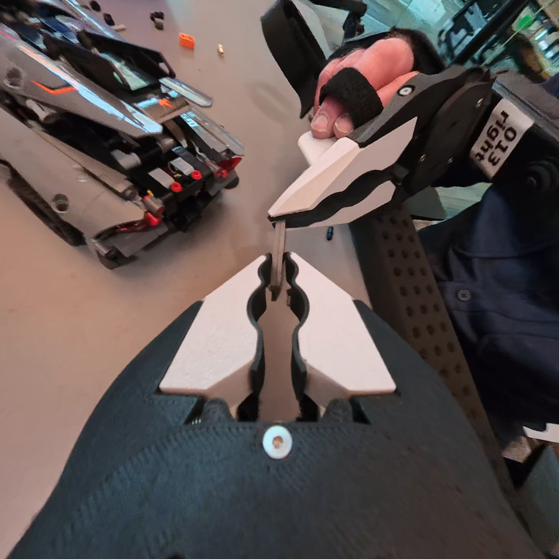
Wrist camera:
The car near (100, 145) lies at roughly 13.1 centimeters from the camera.
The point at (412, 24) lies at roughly 290.8 centimeters from the camera.
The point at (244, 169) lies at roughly 24.2 centimeters from the camera.
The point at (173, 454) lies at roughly 4.7 centimeters from the camera.
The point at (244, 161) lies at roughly 24.5 centimeters from the camera.
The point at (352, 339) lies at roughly 7.8 centimeters from the camera.
